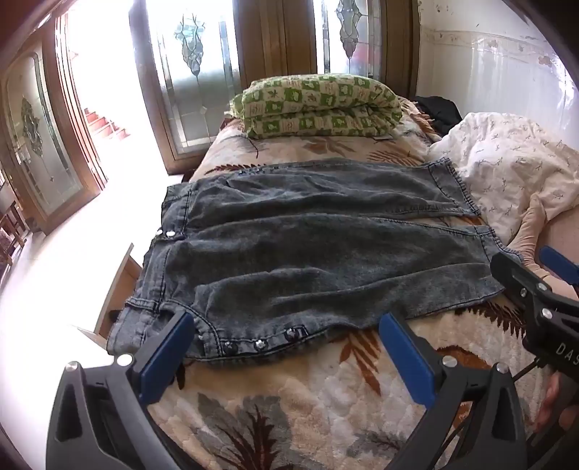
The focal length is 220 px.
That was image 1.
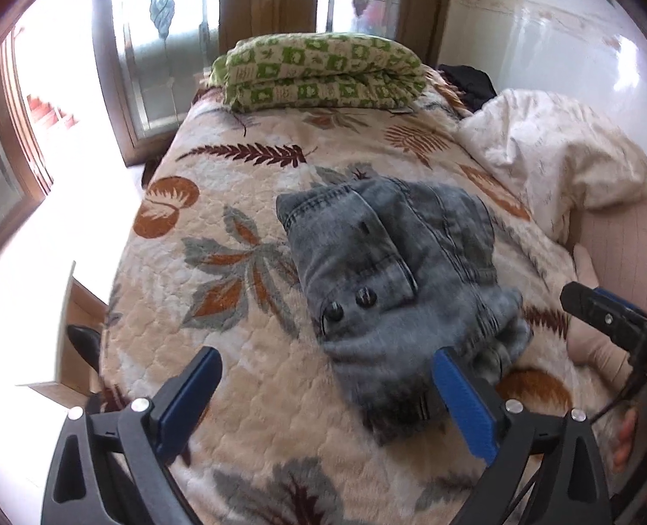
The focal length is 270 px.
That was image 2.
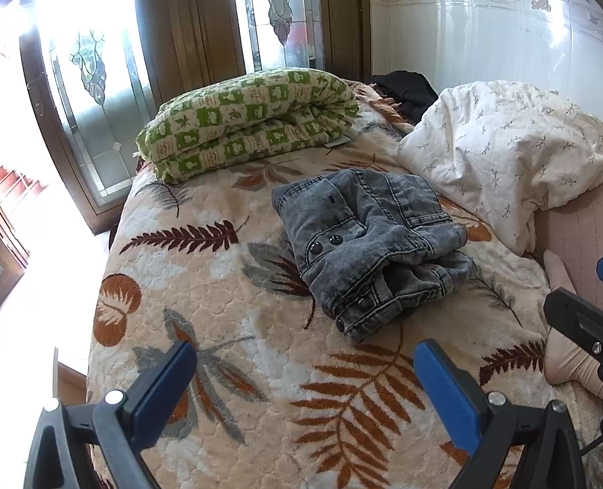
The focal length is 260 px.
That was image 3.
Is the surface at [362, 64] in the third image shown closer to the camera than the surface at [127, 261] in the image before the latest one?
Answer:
No.
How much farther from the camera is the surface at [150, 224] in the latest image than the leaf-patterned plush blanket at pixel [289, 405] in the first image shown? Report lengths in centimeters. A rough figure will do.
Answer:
24
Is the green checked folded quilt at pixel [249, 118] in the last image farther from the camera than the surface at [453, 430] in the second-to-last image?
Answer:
Yes.
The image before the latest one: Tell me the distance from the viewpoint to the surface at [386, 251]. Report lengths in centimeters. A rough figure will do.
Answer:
19
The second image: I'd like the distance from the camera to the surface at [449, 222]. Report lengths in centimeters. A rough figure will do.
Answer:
22
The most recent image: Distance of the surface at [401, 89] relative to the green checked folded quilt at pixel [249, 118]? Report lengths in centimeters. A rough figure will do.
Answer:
46
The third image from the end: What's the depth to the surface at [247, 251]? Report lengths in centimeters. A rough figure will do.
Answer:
26
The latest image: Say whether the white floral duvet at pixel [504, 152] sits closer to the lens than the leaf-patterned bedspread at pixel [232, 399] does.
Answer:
No.
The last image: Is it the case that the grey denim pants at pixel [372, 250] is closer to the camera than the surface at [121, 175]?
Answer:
Yes.
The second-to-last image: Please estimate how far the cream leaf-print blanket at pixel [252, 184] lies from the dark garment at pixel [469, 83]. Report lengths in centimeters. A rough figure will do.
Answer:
70
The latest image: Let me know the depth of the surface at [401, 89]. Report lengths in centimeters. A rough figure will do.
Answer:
61
